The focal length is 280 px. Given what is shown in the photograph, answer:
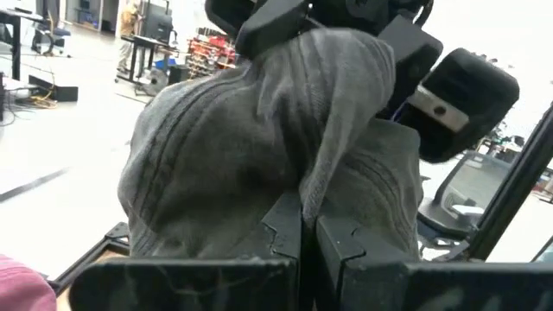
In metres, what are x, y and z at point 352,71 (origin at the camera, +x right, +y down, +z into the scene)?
(0.027, -0.031, 0.101)

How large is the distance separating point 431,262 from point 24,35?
4780mm

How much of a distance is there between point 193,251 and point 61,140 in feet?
10.87

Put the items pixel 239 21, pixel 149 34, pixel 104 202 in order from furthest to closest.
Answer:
pixel 149 34 → pixel 104 202 → pixel 239 21

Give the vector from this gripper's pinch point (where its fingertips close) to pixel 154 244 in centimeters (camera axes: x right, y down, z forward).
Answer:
(-5.9, 1.5, 0.1)

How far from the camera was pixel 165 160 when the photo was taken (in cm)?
10.5

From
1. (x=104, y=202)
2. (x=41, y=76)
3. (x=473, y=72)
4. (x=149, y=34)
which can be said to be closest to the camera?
(x=473, y=72)

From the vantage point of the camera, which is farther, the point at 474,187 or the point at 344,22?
the point at 474,187

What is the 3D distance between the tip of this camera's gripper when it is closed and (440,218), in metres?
2.46

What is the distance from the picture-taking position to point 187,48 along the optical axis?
5.14 meters

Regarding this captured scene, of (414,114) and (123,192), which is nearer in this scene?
(123,192)

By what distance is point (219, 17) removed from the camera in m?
0.19

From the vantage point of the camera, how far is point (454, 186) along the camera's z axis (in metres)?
2.38

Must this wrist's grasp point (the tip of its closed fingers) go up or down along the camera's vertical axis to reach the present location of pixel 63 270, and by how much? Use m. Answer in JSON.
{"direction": "down", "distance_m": 0.192}

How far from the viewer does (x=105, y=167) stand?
2.49 m

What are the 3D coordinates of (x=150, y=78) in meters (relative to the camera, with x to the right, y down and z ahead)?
(-2.301, -1.440, 5.026)

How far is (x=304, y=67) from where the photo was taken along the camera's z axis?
10.5 centimetres

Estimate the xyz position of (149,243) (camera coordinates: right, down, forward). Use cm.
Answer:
(-5.1, 3.4, 11.1)

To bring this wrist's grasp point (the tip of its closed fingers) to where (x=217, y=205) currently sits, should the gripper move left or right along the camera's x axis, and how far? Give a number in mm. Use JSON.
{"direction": "left", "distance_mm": 34}

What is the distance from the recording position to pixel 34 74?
11.502 ft

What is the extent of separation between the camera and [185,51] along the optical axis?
16.920 ft

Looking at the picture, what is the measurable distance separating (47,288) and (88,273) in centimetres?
28.9

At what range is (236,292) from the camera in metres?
0.04

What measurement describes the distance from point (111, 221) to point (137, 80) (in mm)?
3859

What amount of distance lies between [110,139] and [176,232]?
3.42 metres

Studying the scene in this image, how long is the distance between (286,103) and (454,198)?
8.864ft

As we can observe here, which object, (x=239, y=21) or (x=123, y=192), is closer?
(x=123, y=192)
